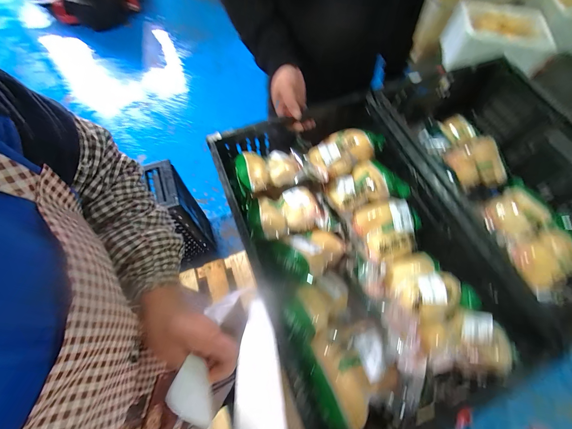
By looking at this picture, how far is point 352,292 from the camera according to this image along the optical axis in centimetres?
50.7

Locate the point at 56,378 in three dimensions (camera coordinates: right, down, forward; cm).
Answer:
(-13.5, 9.7, 14.7)

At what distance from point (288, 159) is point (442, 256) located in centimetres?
40.0

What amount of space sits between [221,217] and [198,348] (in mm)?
1250

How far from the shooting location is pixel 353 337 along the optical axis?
0.43 m

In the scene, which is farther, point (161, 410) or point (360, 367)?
point (360, 367)

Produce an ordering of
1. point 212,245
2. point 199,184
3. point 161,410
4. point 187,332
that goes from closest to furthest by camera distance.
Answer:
point 187,332 → point 161,410 → point 212,245 → point 199,184

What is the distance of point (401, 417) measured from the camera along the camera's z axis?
0.39 m

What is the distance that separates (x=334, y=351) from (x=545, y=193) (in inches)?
27.18

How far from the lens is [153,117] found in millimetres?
1784

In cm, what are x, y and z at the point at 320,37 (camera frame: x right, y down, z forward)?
(10.9, -55.0, 77.2)

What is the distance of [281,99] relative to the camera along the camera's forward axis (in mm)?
534

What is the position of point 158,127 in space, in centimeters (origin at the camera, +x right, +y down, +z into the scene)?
(-90.8, -61.6, 176.9)

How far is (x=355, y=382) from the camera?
39.3 cm

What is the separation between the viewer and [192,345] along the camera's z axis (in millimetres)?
267

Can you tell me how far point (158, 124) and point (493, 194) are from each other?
6.341 feet

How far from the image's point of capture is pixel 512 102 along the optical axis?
684 mm

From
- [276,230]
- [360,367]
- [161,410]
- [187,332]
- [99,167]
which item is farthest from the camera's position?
[276,230]

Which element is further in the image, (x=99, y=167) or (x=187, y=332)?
(x=99, y=167)

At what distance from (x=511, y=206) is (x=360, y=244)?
488 millimetres

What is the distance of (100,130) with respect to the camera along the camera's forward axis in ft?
1.01

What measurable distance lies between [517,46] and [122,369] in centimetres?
209.9

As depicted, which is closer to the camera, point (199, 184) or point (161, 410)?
point (161, 410)
